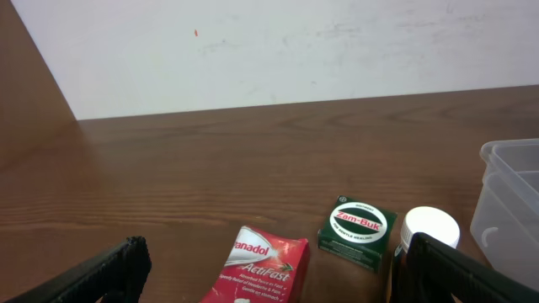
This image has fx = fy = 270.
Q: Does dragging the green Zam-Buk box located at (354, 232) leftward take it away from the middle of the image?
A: no
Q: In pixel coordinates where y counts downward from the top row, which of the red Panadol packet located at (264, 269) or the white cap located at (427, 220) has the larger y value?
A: the red Panadol packet
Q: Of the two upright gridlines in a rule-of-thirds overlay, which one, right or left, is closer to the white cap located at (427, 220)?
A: right
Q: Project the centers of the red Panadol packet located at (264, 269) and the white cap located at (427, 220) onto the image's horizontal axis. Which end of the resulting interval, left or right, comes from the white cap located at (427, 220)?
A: right
